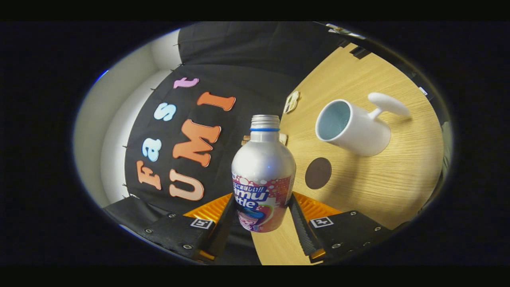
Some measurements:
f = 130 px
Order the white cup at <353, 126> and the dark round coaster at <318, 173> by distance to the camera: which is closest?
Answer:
The white cup
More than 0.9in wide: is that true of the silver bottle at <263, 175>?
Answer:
Yes
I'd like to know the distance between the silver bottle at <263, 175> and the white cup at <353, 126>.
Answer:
4.3in
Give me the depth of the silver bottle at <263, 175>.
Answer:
3.9in
